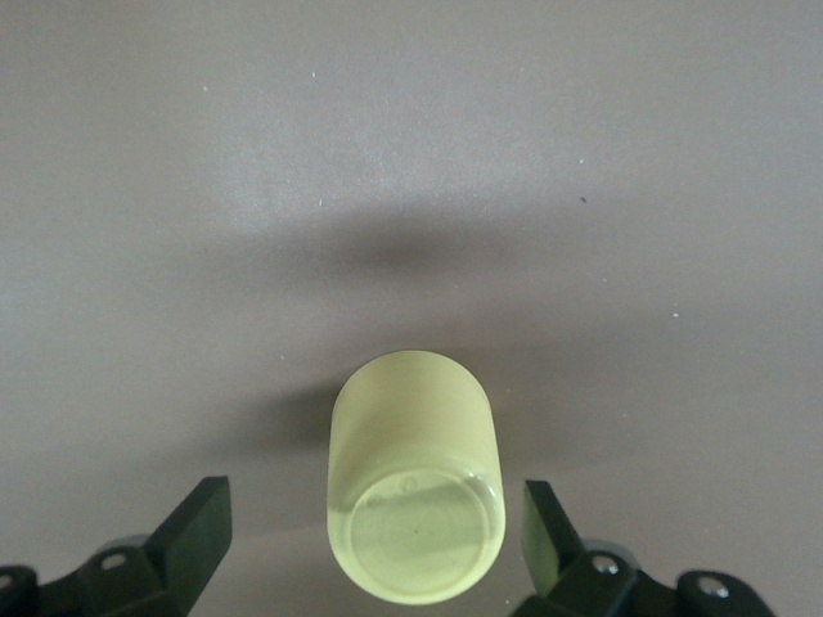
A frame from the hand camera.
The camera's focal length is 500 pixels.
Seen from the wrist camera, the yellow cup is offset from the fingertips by 1 cm right.
